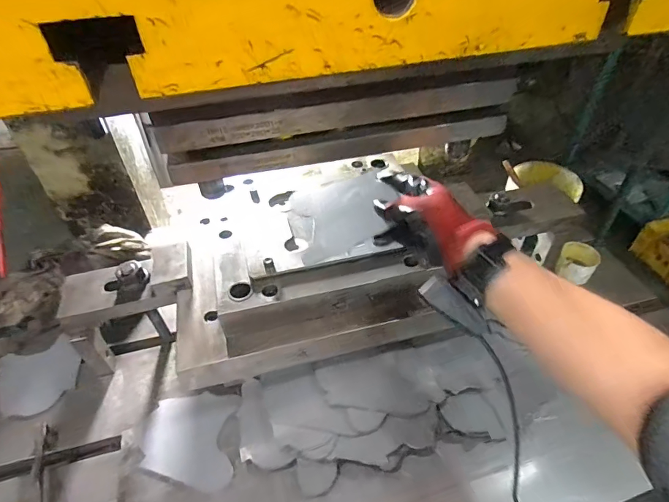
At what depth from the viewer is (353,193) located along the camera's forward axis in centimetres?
54.7

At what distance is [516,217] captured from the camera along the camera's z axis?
0.685 meters

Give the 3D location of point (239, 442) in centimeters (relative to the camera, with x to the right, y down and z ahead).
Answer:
(-12.9, 26.2, 57.5)

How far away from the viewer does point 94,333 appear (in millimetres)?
619

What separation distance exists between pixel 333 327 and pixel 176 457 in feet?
0.918

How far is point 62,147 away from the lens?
775mm

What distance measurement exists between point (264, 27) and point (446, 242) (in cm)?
28.3

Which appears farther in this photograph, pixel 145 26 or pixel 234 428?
pixel 234 428

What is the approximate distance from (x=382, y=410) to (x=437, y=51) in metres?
0.438

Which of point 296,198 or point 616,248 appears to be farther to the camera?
point 616,248

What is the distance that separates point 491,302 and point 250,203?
1.267ft

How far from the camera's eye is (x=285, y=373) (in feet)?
2.065

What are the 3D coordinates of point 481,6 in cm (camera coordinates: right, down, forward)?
(8.2, -13.7, 23.5)

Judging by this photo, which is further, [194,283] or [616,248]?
[616,248]

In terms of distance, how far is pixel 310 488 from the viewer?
1.732 feet

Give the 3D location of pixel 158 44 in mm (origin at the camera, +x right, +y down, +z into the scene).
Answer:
(-86, -101, 205)

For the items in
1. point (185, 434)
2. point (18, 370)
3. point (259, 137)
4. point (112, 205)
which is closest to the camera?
point (259, 137)

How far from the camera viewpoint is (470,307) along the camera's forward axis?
420mm

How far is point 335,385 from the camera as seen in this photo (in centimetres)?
56.4

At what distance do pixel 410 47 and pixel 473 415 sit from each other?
48.7 cm

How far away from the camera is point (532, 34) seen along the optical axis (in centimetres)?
25.3

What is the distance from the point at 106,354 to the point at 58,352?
0.387 feet

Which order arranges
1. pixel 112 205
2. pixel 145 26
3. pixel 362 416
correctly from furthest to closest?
pixel 112 205 > pixel 362 416 > pixel 145 26
